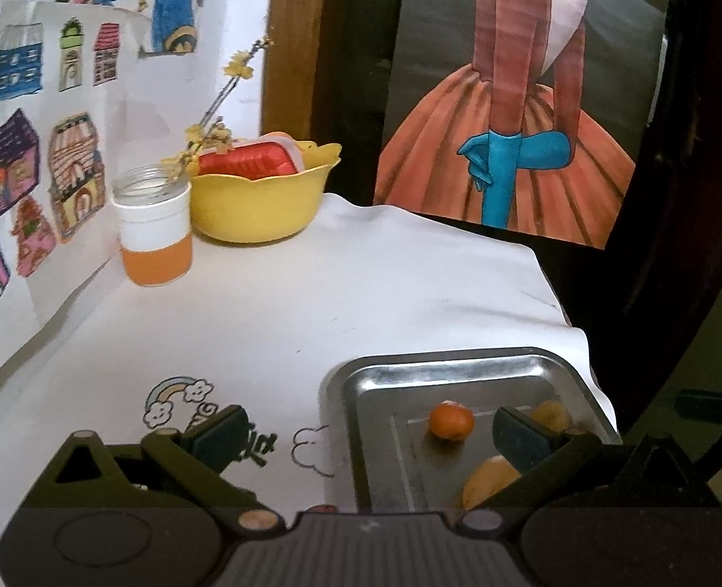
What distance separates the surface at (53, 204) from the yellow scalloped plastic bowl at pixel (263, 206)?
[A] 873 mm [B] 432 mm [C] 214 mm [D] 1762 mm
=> C
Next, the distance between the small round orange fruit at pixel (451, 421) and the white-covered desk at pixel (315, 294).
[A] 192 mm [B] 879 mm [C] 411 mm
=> A
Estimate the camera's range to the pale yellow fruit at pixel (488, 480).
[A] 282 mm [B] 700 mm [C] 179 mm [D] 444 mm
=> C
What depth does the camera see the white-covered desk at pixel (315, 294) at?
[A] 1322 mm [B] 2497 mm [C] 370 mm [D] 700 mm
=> C
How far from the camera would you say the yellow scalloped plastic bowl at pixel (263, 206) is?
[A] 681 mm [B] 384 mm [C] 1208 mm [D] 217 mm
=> B
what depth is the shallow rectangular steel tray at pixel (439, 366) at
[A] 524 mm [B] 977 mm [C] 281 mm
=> C
